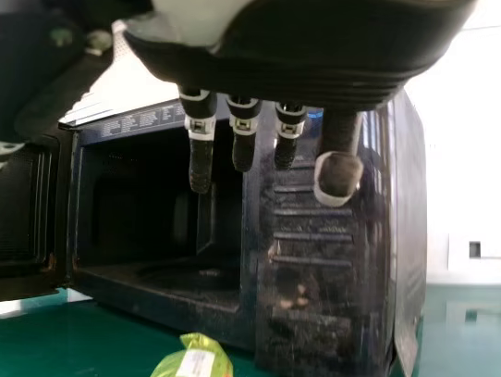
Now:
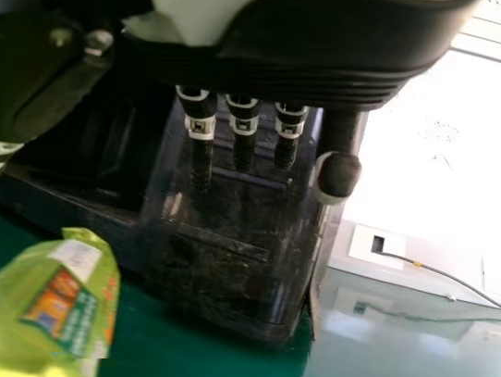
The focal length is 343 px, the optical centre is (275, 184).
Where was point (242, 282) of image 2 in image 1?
[334, 348]
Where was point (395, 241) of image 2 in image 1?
[490, 243]
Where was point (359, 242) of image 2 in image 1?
[455, 252]
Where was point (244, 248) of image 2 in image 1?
[329, 321]
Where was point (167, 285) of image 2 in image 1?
[274, 360]
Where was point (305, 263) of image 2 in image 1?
[383, 322]
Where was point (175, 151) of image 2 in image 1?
[254, 249]
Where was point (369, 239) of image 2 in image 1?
[465, 246]
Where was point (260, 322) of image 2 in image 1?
out of view
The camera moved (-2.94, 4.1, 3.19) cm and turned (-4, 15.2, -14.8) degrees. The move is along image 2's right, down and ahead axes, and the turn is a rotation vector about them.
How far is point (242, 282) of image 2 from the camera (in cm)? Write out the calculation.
In image 1: (334, 348)
Lens distortion: too large to triangulate
Depth ≈ 20.8 cm
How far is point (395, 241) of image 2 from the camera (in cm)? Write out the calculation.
In image 1: (490, 243)
Lens distortion: too large to triangulate
Depth ≈ 75.1 cm
